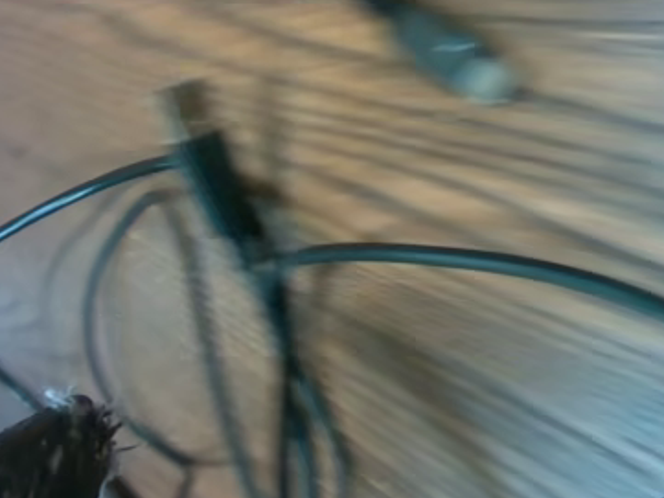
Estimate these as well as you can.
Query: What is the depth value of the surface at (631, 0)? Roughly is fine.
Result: Approx. 9 centimeters
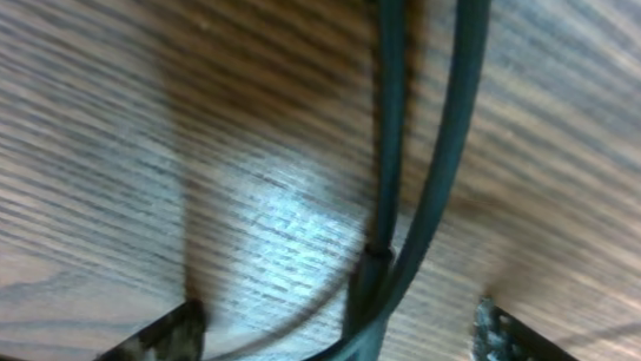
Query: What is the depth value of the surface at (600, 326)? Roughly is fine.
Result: Approx. 9 centimeters
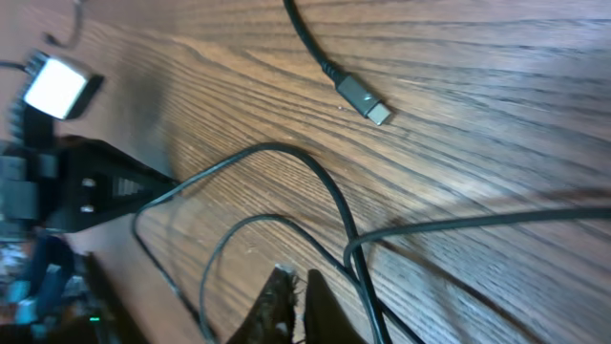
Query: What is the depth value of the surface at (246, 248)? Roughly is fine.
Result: Approx. 22 centimeters
